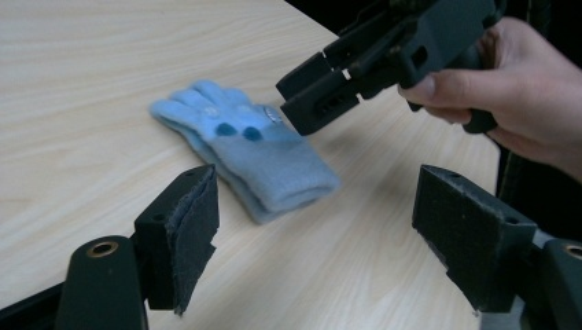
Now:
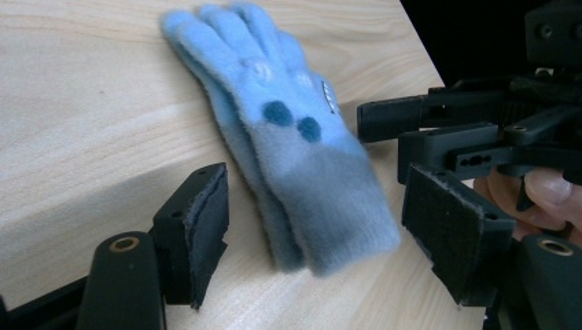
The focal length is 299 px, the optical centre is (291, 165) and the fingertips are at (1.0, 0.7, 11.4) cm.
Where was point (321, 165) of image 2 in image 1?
[264, 150]
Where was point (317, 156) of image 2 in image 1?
[262, 147]
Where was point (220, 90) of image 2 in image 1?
[189, 130]
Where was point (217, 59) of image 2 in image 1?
[182, 115]
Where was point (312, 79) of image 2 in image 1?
[253, 108]
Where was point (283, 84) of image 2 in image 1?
[229, 115]
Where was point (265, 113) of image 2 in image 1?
[217, 132]
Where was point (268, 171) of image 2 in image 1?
[226, 162]
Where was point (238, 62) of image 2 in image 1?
[196, 112]
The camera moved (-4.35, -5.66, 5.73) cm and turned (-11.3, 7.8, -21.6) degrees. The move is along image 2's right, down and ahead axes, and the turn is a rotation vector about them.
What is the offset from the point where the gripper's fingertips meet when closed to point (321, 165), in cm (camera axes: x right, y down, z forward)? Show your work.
Same point in image 1: (264, 150)
Lens distortion: small
With the camera's turn undone = (264, 150) rotated by (11.3, -7.8, 21.6) degrees = (241, 72)
Shift in y = 72 - 165 = -93 px
Pixels from centre = 72 - 165 = -93 px
Depth = (focal length × move down - pixels from centre × move ahead) / shift = (299 × (-5.66) - (-93) × 5.73) / (-93) = (-1692.34 - (-532.89)) / (-93) = -1159.45 / (-93) = 12.5 cm
Right of the camera = (x - centre x) × depth / focal length = (321 - 291) × 12.5 / 299 = 1.3 cm
Down from the camera = (y - centre y) × depth / focal length = (165 - 165) × 12.5 / 299 = 0.0 cm
From the fingertips = (right, down, depth) - fingertips = (1.3, 0.0, 12.5) - (1.0, 0.7, 11.4) = (0.3, -0.7, 1.1) cm
Between the fingers? maybe
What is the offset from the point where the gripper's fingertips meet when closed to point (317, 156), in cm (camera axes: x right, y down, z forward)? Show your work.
Same point in image 1: (262, 147)
Lens distortion: small
With the camera's turn undone = (262, 147) rotated by (11.3, -7.8, 21.6) degrees = (240, 69)
Shift in y = 69 - 156 = -87 px
Pixels from centre = 69 - 165 = -96 px
Depth = (focal length × move down - pixels from centre × move ahead) / shift = (299 × (-5.66) - (-96) × 5.73) / (-87) = (-1692.34 - (-550.08)) / (-87) = -1142.26 / (-87) = 13.1 cm
Right of the camera = (x - centre x) × depth / focal length = (317 - 291) × 13.1 / 299 = 1.1 cm
Down from the camera = (y - centre y) × depth / focal length = (156 - 165) × 13.1 / 299 = -0.4 cm
From the fingertips = (right, down, depth) - fingertips = (1.1, -0.4, 13.1) - (1.0, 0.7, 11.4) = (0.1, -1.1, 1.7) cm
Between the fingers? no
